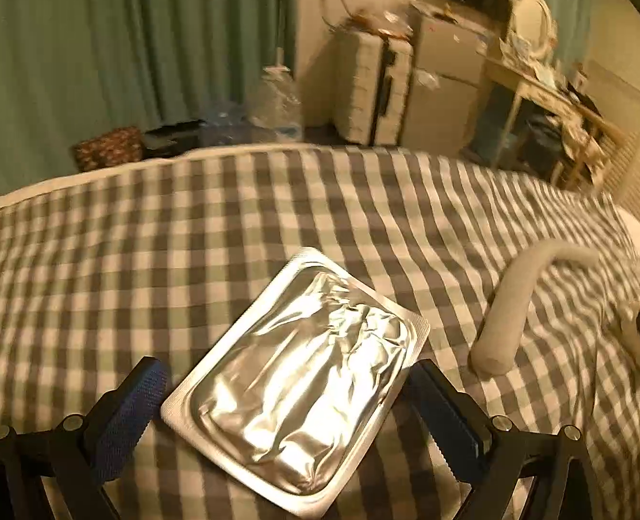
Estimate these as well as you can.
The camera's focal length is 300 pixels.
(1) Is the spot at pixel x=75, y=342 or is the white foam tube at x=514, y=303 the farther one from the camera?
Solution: white foam tube at x=514, y=303
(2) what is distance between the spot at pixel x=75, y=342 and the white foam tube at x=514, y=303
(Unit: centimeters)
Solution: 21.9
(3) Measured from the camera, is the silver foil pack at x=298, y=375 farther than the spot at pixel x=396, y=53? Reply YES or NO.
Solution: NO
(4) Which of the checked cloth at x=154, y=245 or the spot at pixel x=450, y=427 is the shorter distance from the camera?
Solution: spot at pixel x=450, y=427
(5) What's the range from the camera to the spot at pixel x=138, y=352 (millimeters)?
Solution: 100
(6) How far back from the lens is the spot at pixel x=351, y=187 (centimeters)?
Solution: 16.5
